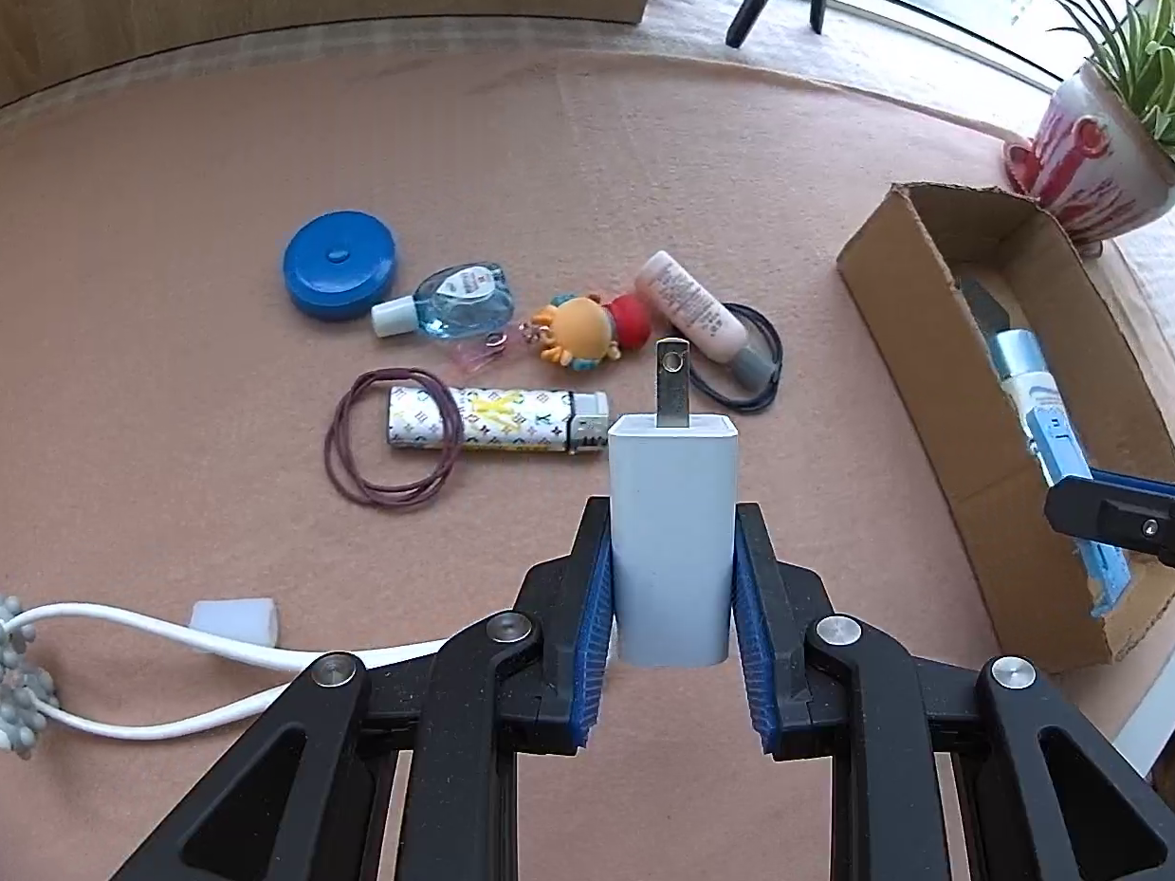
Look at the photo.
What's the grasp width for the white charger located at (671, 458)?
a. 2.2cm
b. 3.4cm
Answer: a. 2.2cm
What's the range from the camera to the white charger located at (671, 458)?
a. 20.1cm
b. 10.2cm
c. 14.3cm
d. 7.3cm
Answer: b. 10.2cm
